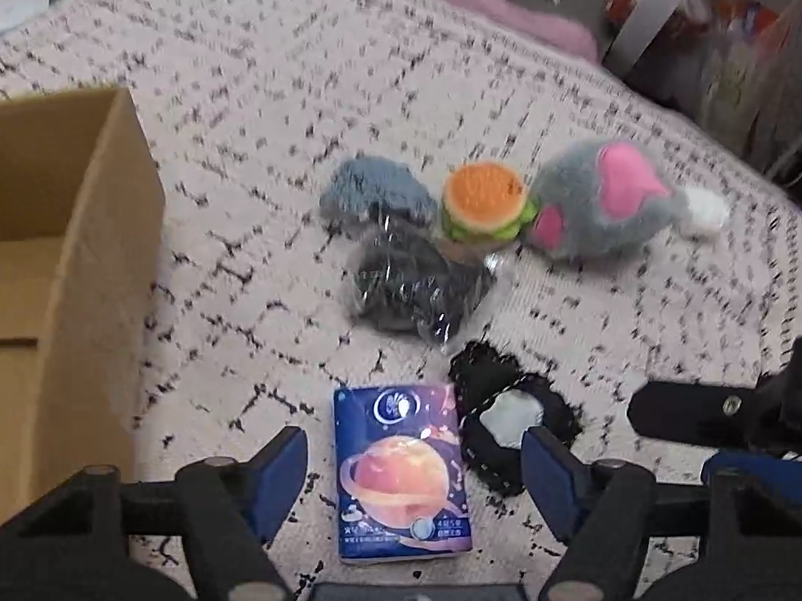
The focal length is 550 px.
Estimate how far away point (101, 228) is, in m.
0.17
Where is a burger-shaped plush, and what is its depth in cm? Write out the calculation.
Position in the image: (485, 197)
Edge pixels: (442, 201), (531, 201)
Span in pixels = 531 - 442 = 89 px
Actual span ≈ 5.1 cm
Depth = focal length · actual span / span in pixels = 550 · 5.1 / 89 = 31.5 cm
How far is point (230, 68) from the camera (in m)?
0.36
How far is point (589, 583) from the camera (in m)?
0.06
